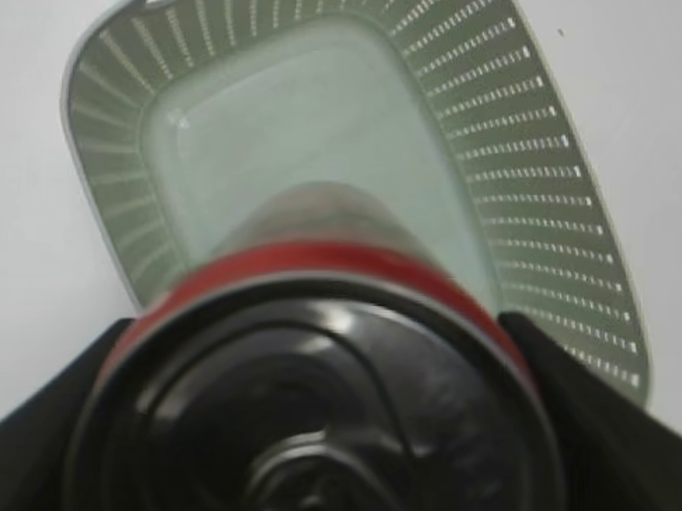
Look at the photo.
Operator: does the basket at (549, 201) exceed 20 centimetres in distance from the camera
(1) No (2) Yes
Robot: (2)
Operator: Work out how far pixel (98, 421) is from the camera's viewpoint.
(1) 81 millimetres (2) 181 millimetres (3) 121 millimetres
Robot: (1)
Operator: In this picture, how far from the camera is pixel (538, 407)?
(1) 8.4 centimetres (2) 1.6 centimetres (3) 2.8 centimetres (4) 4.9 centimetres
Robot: (1)
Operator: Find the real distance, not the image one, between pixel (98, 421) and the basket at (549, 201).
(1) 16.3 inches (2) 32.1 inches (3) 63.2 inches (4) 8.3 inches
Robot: (4)
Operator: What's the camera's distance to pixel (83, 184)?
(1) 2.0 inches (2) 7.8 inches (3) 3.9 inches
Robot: (2)
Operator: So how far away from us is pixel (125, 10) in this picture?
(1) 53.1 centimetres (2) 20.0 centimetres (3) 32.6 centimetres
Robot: (2)
